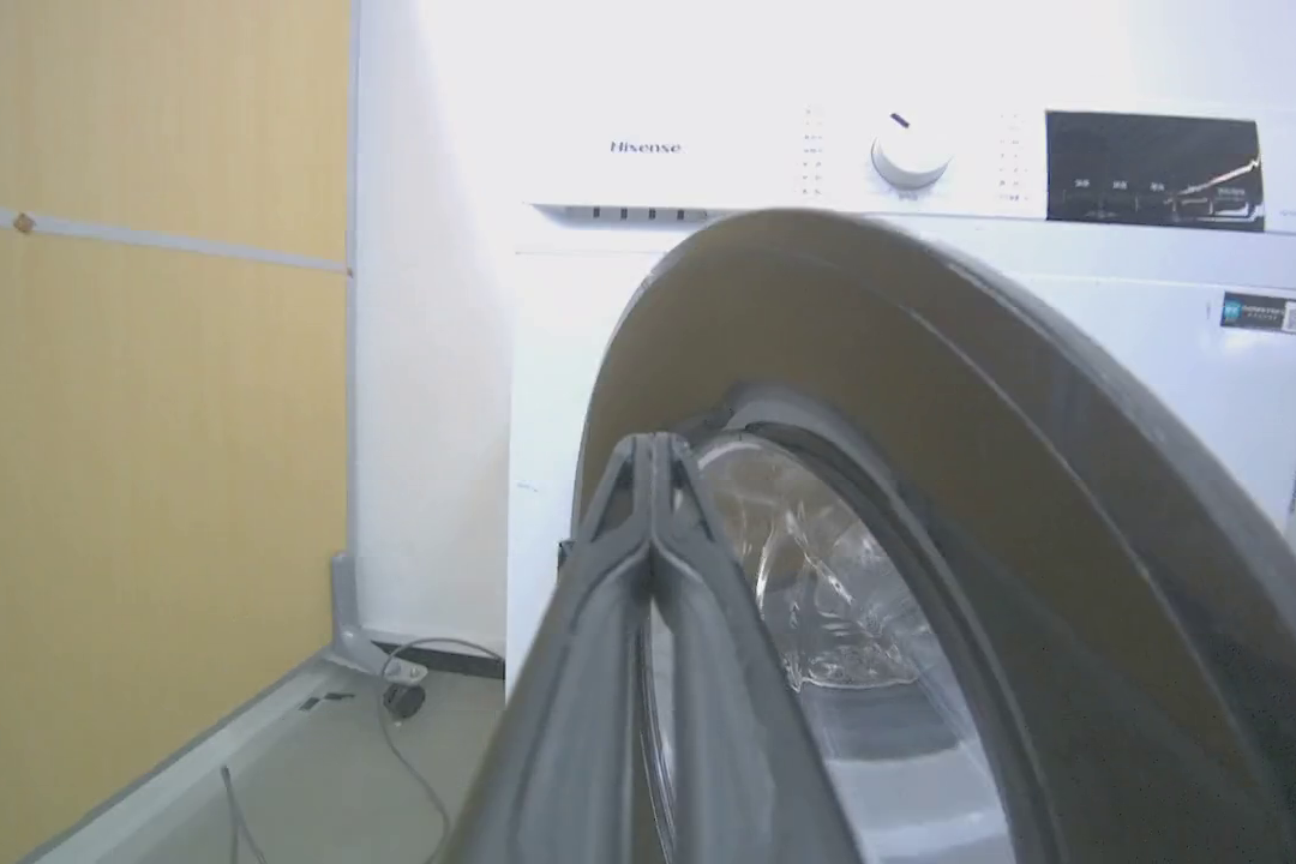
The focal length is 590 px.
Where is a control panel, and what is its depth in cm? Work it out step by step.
Position in the image: (1147, 167)
Edges: (1047, 164), (1263, 176)
Size in the image = √((1263 − 1047)² + (176 − 164)²) = 216 px
Actual size ≈ 15.5 cm
Distance from the camera = focal length × actual size ÷ size in the image = 590 × 15.5 ÷ 216 = 42.3 cm
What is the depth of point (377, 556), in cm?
114.5
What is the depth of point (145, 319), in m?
0.722
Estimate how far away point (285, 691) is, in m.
1.012
